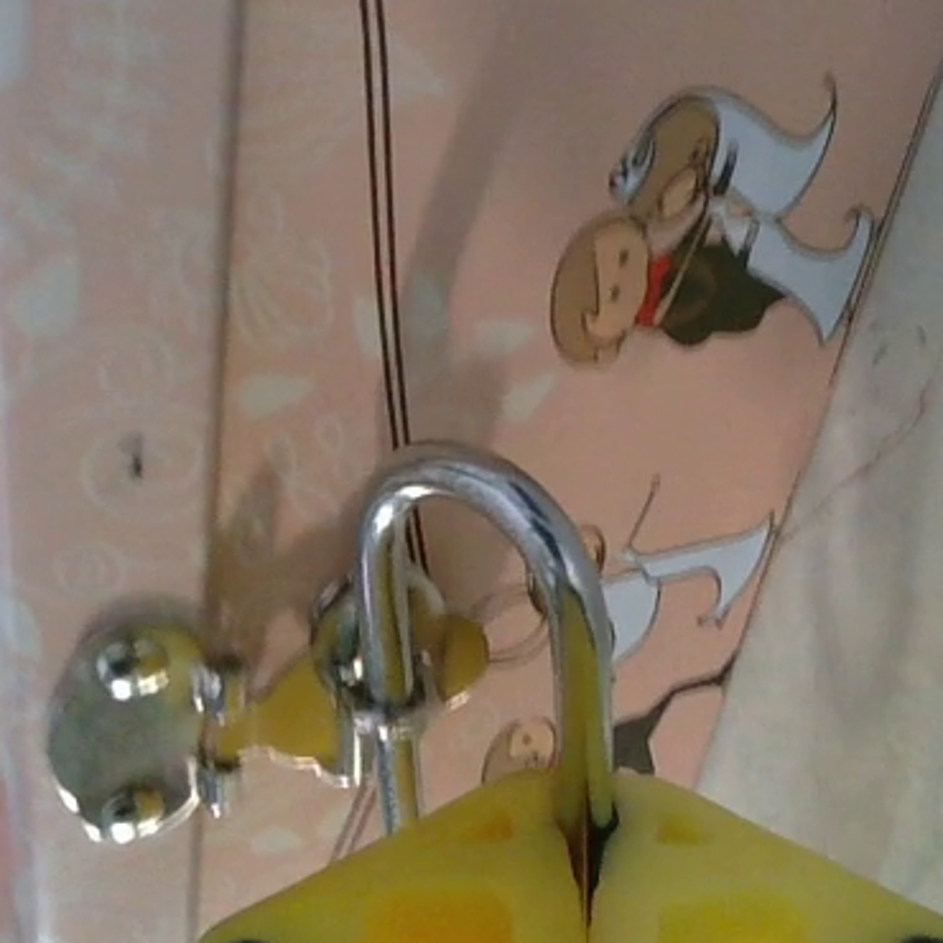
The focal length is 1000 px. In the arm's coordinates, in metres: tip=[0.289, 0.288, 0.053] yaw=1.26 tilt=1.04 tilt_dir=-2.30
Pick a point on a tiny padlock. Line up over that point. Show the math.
Tiny padlock: pixel (457, 465)
Going straight down, the gripper lands at: (881, 738)
Error right in the image ~ 0.004 m
Error up in the image ~ 0.035 m
Image right, in the arm's axes = (cos(yaw), sin(yaw)) = (cos(1.26), sin(1.26)) = (0.306, 0.952)
Image up, in the arm's axes = (-sin(yaw), cos(yaw)) = (-0.952, 0.306)
Move = error right * image right + error up * image up = 0.004 * (0.306, 0.952) + 0.035 * (-0.952, 0.306) = (-0.032, 0.015) m
Target = tip + move = (0.289, 0.288) + (-0.032, 0.015) = (0.257, 0.303) m
Length of the move = sqrt((-0.032)**2 + 0.015**2) = 0.035 m
Lined up before the move (within 0.02 m)? 0.035 >= 0.02, so no
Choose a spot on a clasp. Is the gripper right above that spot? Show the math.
Clasp: pixel (146, 719)
Going straight down, the gripper lands at: (881, 738)
Error right in the image ~ -0.016 m
Error up in the image ~ 0.013 m
Image right, in the arm's axes = (cos(yaw), sin(yaw)) = (cos(1.26), sin(1.26)) = (0.306, 0.952)
Image up, in the arm's axes = (-sin(yaw), cos(yaw)) = (-0.952, 0.306)
Move = error right * image right + error up * image up = -0.016 * (0.306, 0.952) + 0.013 * (-0.952, 0.306) = (-0.017, -0.011) m
Target = tip + move = (0.289, 0.288) + (-0.017, -0.011) = (0.272, 0.277) m
Length of the move = sqrt((-0.017)**2 + (-0.011)**2) = 0.02025 m
Lined up (within 0.02 m)? 0.02025 >= 0.02, so no
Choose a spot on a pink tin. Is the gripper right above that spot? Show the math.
Pink tin: pixel (528, 95)
Going straight down, the gripper lands at: (881, 738)
Error right in the image ~ 0.005 m (as if seen from straight overhead; perspective puts the point's pixel left of the landing spot)
Error up in the image ~ 0.064 m
Image right, in the arm's axes = (cos(yaw), sin(yaw)) = (cos(1.26), sin(1.26)) = (0.306, 0.952)
Image up, in the arm's axes = (-sin(yaw), cos(yaw)) = (-0.952, 0.306)
Move = error right * image right + error up * image up = 0.005 * (0.306, 0.952) + 0.064 * (-0.952, 0.306) = (-0.059, 0.024) m
Target = tip + move = (0.289, 0.288) + (-0.059, 0.024) = (0.230, 0.312) m
Length of the move = sqrt((-0.059)**2 + 0.024**2) = 0.064 m
Lined up (within 0.02 m)? 0.064 >= 0.02, so no
